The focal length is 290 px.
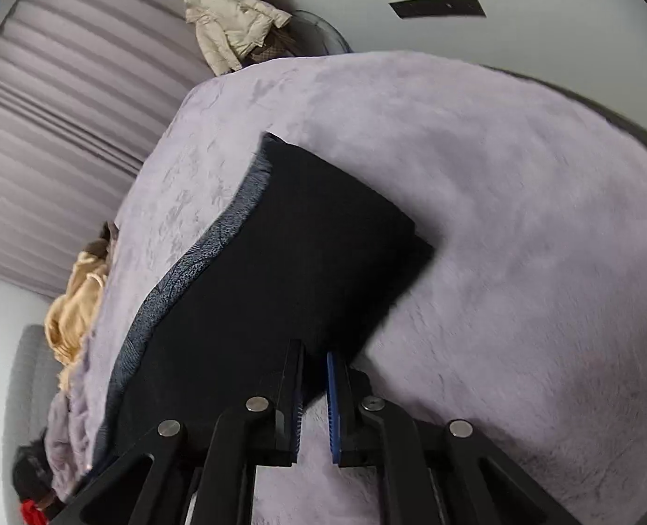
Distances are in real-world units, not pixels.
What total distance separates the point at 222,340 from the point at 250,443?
4.27 inches

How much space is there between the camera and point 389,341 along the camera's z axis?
11.2 centimetres

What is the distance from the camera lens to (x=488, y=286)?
3.76 inches

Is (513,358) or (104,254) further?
(104,254)

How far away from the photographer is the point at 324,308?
0.395 ft

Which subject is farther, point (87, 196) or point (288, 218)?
point (87, 196)

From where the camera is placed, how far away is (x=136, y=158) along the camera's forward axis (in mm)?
1483

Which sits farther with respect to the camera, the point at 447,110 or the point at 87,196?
the point at 87,196

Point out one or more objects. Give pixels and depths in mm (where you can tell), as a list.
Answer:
- pants (275, 261): 155 mm
- grey sofa (28, 378)

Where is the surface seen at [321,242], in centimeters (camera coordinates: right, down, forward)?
(-0.1, -1.0, 13.7)

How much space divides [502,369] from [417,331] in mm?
38

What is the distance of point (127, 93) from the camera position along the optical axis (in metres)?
1.242

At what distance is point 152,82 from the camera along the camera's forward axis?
1.291 m

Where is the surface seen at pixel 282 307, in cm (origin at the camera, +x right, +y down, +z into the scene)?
(-2.0, 2.2, 13.8)

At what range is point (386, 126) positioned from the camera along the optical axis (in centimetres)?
15.7

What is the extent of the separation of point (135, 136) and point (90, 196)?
1.663 feet

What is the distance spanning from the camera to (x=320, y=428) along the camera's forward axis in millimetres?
116

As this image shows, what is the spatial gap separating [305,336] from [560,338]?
103 mm
